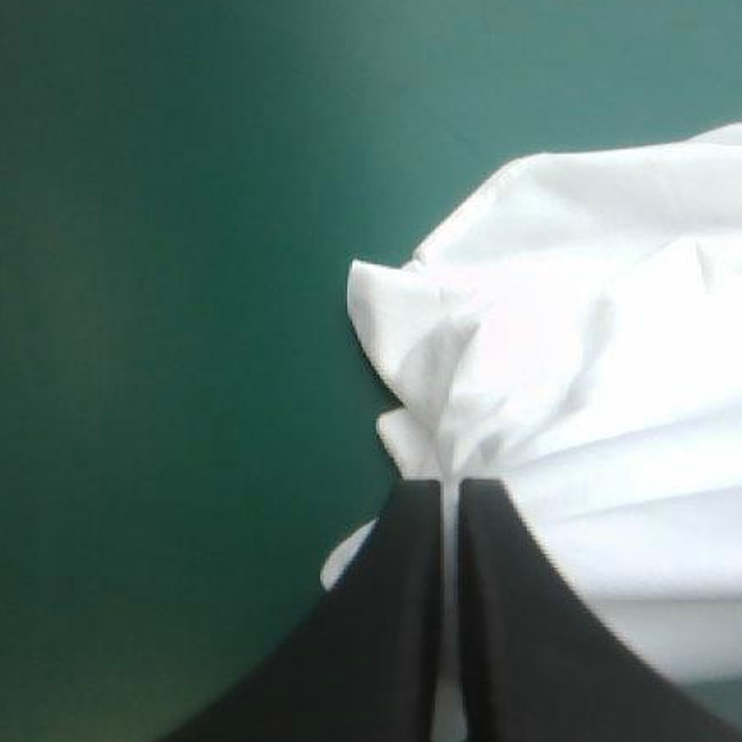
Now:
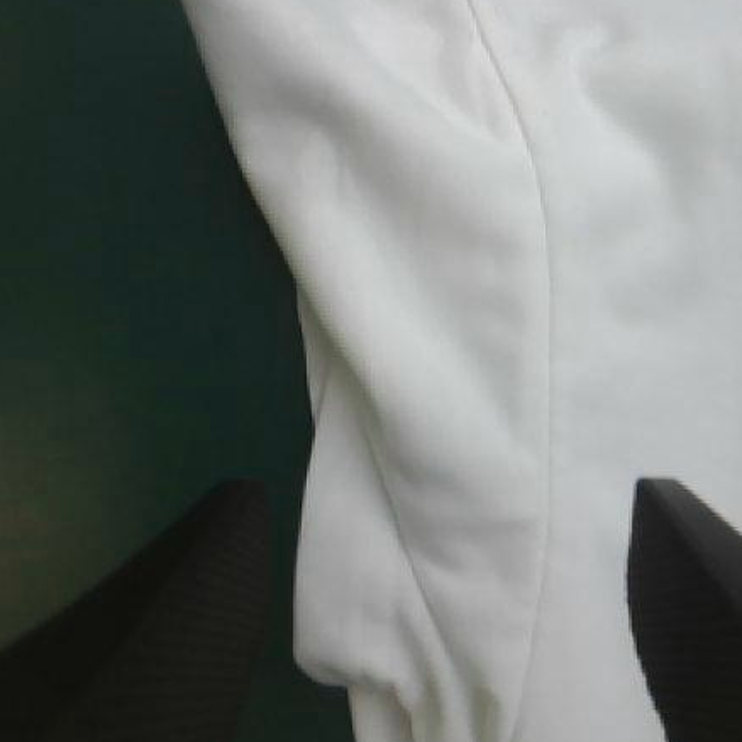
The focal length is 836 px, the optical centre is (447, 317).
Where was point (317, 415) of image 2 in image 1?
out of view
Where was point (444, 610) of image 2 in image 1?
out of view
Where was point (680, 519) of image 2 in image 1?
on the gripper
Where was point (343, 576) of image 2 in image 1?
out of view
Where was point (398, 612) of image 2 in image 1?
out of view
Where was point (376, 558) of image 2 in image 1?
out of view
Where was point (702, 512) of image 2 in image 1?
on the gripper
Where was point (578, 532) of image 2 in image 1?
out of view
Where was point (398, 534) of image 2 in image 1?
out of view
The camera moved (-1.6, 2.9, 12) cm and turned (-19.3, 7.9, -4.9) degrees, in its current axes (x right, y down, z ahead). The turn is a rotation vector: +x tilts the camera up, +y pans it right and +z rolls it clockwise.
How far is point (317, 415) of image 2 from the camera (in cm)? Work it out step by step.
Match in image 1: out of view, so can't triangulate
Depth ≈ 20.3 cm
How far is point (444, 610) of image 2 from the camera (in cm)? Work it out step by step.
Match in image 1: out of view, so can't triangulate
Depth ≈ 18.6 cm
